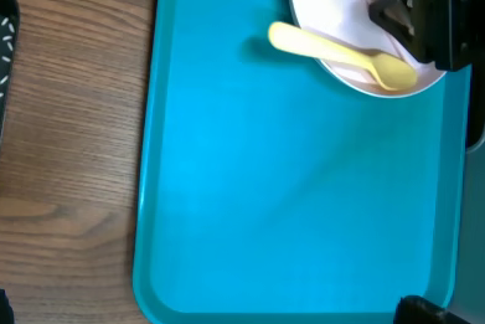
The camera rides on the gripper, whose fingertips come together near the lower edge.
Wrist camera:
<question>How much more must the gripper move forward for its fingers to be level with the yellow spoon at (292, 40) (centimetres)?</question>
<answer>24.8 centimetres</answer>
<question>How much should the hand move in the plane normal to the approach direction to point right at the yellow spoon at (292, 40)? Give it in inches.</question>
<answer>2.7 inches right, 1.0 inches up</answer>
